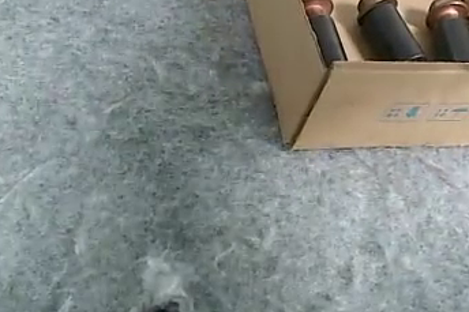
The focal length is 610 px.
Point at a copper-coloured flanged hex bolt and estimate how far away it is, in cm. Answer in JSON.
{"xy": [386, 32], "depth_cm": 29.7}
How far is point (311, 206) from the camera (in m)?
0.257
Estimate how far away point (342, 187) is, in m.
0.266
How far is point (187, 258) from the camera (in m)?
0.234
